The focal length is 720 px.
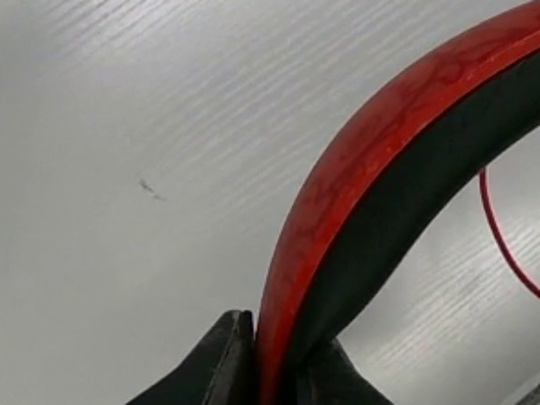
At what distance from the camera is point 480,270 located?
1.140 ft

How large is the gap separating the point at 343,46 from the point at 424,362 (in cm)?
15.6

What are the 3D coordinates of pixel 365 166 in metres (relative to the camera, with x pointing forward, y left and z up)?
(0.109, -0.015, 0.005)

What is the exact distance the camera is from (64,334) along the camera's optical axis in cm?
31.6

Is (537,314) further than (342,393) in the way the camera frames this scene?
Yes

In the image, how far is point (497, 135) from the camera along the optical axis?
0.108 metres

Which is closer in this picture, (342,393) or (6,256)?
(342,393)

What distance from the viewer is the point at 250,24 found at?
0.329 meters

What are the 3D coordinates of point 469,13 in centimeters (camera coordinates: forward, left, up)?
(34.5, -9.6, 9.0)

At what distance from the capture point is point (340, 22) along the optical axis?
33.5 cm

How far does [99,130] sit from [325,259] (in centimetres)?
22.7

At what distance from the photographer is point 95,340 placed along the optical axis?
0.319 metres

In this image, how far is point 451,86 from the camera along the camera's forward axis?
0.349 ft

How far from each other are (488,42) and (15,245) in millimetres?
253

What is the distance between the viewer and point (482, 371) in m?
0.348

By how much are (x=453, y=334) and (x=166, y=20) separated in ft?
0.656

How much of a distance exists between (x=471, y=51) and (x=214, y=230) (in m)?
0.227

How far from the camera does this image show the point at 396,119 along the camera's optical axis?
0.110m

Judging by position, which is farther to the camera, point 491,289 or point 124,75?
point 491,289

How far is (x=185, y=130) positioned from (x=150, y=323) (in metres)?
0.088

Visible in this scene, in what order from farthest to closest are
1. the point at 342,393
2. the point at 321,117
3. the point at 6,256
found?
1. the point at 321,117
2. the point at 6,256
3. the point at 342,393

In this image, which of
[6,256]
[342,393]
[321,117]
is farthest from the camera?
[321,117]

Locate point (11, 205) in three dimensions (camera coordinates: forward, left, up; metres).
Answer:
(0.313, 0.111, -0.002)
